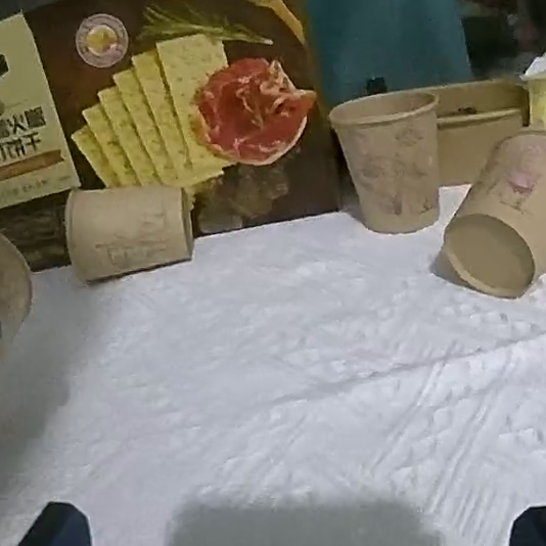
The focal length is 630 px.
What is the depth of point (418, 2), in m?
0.467
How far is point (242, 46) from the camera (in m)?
0.408
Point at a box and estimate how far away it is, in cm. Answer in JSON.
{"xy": [141, 52], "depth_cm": 41.0}
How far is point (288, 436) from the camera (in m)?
0.271
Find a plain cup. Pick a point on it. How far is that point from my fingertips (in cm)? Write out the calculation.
Where the fingertips would meet: pixel (300, 511), depth ~ 12.9 cm
Plain cup: pixel (391, 131), depth ~ 37.2 cm
Ahead = object depth - fingertip depth = 37.2 - 12.9 = 24.3 cm
Right of the fingertips ~ 5.8 cm
Down from the fingertips ~ -16.5 cm
Total distance = sqrt(ahead**2 + right**2 + down**2) = sqrt(24.3**2 + 5.8**2 + (-16.5)**2) = 29.9 cm
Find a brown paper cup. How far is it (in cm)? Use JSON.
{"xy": [533, 195], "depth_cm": 29.9}
